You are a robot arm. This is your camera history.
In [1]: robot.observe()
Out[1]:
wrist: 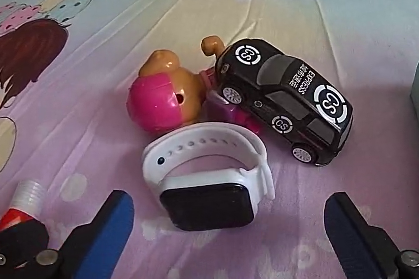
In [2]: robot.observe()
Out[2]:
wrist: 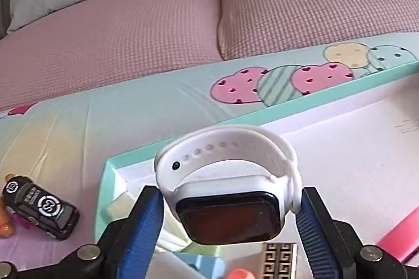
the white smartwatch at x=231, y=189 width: 2 inches
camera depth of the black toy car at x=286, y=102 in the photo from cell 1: 5 inches
